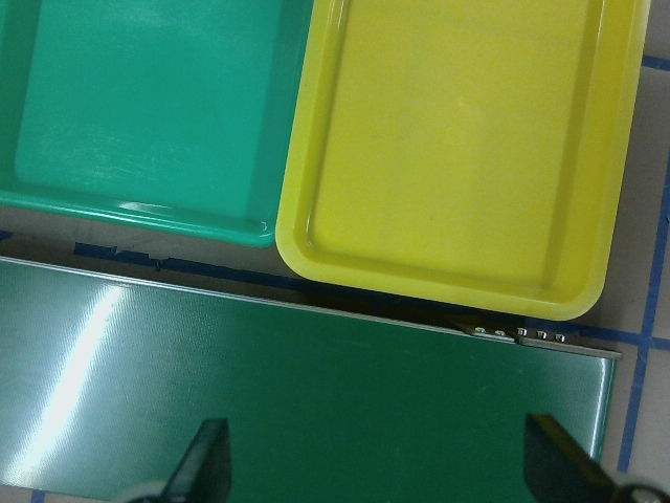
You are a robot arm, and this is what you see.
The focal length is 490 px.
Estimate how far the spot at (x=379, y=23) lies from the spot at (x=557, y=380) in the physical scene.
1) 86 cm 2) 31 cm 3) 51 cm
2
So is the spot at (x=641, y=163) further from the camera than 90 cm, would you say?
1) Yes 2) No
2
Quick one: depth of the spot at (x=612, y=370)?
1) 21 cm 2) 34 cm
2
Pick the nearer of the spot at (x=84, y=66) and the spot at (x=310, y=410).
1) the spot at (x=84, y=66) 2) the spot at (x=310, y=410)
2
distance from camera to the spot at (x=252, y=92)?
1) 21 cm 2) 40 cm
2
Is the spot at (x=557, y=380) in excess of 50 cm from the lens?
1) No 2) Yes
1
Quick one: depth of the spot at (x=379, y=23)?
1) 40 cm 2) 71 cm
1
How much distance lies between the spot at (x=252, y=92) and the spot at (x=612, y=370), point to point?
1) 20 cm 2) 11 cm 3) 34 cm
3
